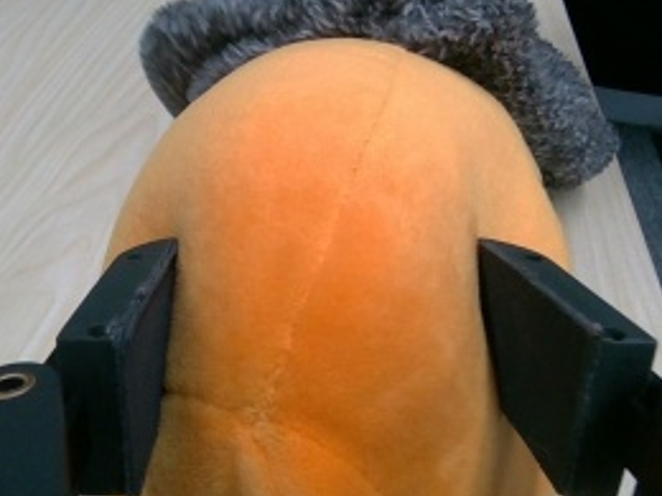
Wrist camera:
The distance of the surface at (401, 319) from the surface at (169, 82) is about 0.126 meters.
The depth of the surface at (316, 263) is 0.082 meters.
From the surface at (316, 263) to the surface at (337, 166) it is 0.016 meters.
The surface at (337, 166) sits 0.086 meters from the camera.
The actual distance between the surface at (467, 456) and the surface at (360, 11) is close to 0.116 meters.
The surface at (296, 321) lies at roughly 0.080 meters from the camera.
